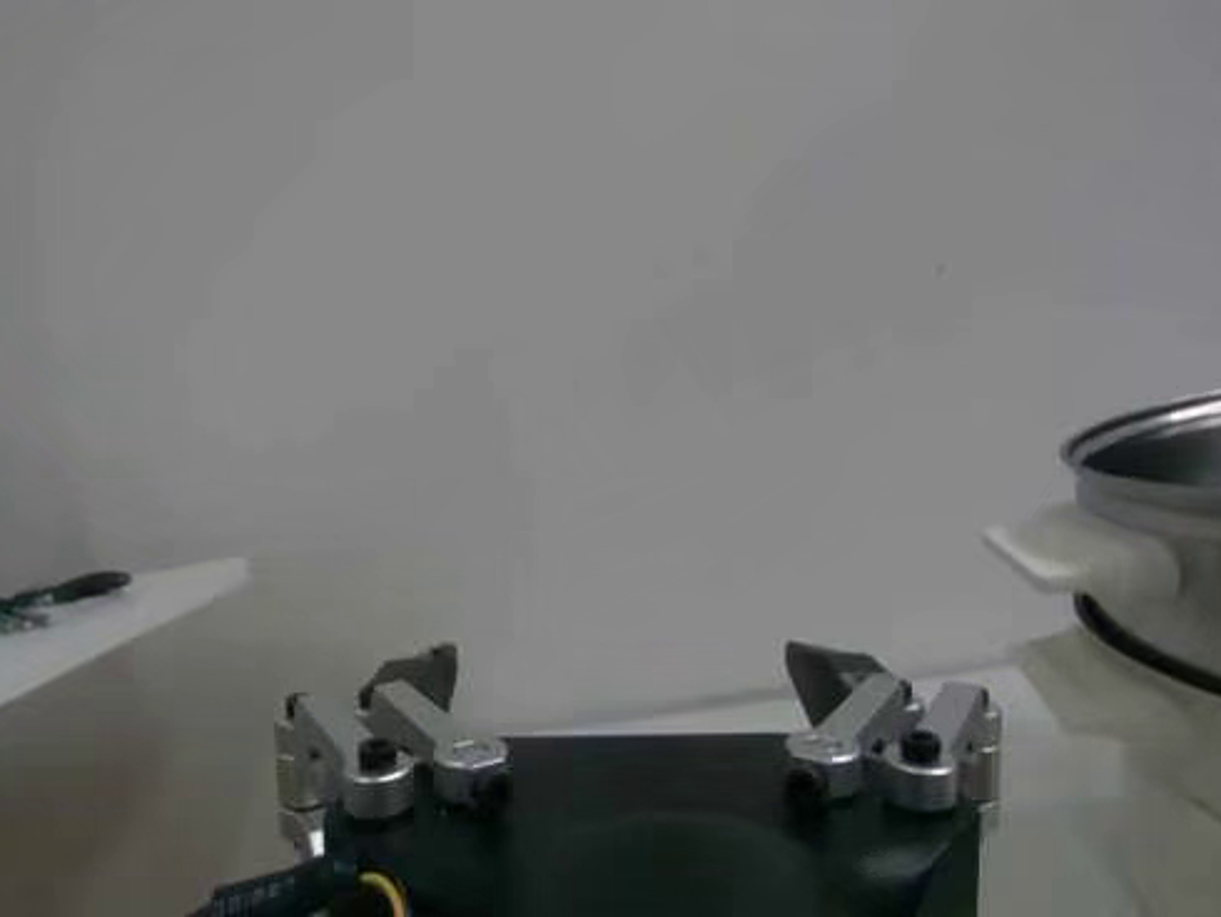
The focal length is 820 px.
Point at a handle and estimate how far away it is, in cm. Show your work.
Pixel: (1075, 551)
Opposite edges: (985, 531), (1179, 576)
Size in pixels = sqrt((1179 - 985)**2 + (576 - 531)**2) = 199 px
True size ~ 8.3 cm
Distance from the camera = focal length * true size / size in pixels = 820 * 8.3 / 199 = 34.2 cm
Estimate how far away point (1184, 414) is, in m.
0.414
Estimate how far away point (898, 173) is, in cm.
62.6
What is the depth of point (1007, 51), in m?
0.604
